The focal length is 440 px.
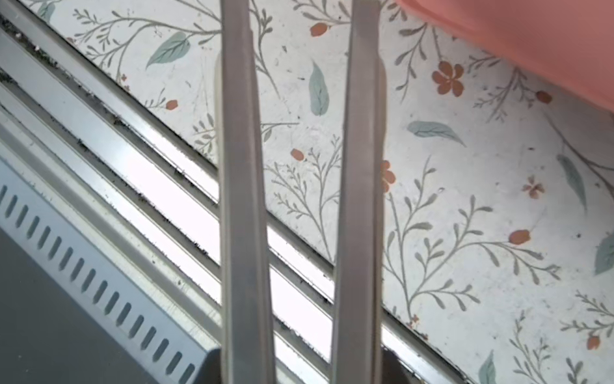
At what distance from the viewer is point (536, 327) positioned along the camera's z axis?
0.246m

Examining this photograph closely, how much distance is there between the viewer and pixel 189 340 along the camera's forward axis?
295mm

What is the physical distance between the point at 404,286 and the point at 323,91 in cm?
11.4

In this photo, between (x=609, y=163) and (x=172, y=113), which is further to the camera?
(x=172, y=113)

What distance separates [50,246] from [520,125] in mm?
310

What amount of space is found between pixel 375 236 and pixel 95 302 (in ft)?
0.940

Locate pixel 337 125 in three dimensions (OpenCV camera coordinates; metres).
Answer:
(0.018, -0.037, 0.252)

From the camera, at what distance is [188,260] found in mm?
288

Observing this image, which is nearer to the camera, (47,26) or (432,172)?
(432,172)

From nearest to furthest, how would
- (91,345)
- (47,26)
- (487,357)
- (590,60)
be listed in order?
(590,60) < (487,357) < (47,26) < (91,345)

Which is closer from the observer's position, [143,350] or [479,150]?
[479,150]

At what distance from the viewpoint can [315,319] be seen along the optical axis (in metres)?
0.275

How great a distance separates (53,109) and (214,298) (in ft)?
0.538

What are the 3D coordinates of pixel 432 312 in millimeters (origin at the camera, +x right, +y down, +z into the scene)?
(70, 61, 258)

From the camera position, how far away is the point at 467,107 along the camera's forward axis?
234 mm

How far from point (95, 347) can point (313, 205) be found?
181mm

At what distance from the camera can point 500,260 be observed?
0.801ft

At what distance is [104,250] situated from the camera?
0.984 ft

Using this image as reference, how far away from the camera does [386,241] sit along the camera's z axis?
258 millimetres

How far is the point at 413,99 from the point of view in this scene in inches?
9.43

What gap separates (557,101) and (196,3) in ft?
0.698

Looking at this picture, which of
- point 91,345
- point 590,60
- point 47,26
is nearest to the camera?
point 590,60

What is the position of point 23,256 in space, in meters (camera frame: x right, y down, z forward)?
(-0.201, 0.041, 0.317)
